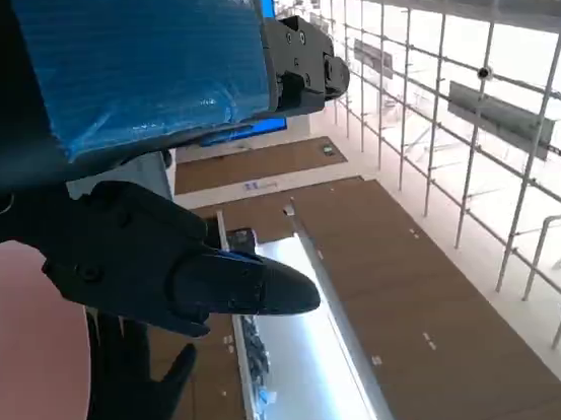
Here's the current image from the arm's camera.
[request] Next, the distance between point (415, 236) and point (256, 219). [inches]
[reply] ~55.4 in.
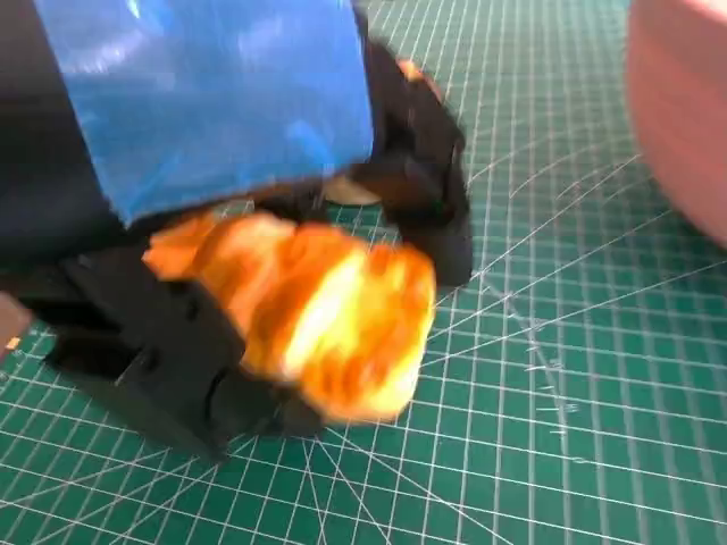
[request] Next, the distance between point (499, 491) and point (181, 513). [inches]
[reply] ~3.8 in.
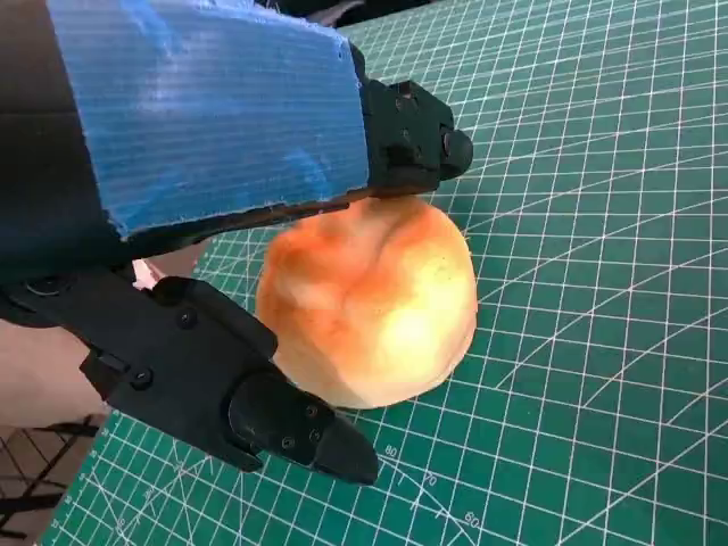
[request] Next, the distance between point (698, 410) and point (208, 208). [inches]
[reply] ~5.1 in.
